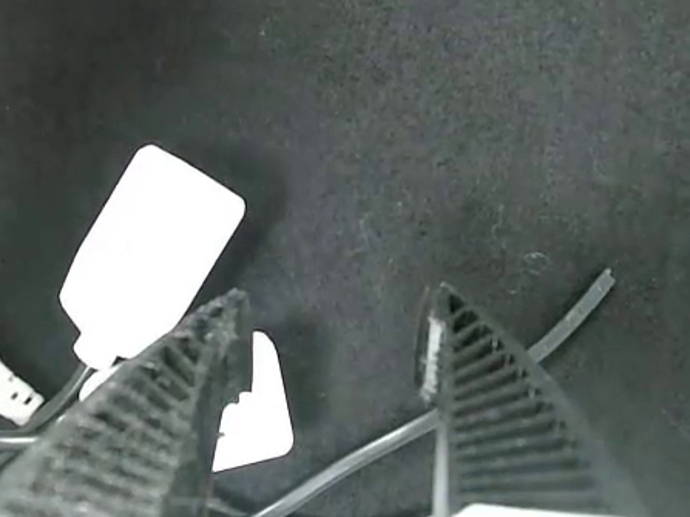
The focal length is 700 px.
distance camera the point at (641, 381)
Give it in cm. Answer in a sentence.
The range from the camera to the point at (641, 381) is 20 centimetres.

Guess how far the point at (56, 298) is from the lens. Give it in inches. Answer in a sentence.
Relative to the camera, the point at (56, 298) sits at a depth of 8 inches.

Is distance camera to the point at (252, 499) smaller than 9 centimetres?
No

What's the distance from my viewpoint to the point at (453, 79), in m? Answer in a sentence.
The distance between the lens and the point at (453, 79) is 0.20 metres.

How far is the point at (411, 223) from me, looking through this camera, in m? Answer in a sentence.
From the viewpoint of this photo, the point at (411, 223) is 0.20 metres away.

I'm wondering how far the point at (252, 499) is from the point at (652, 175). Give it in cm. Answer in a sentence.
Measured point to point, the point at (652, 175) and the point at (252, 499) are 14 centimetres apart.

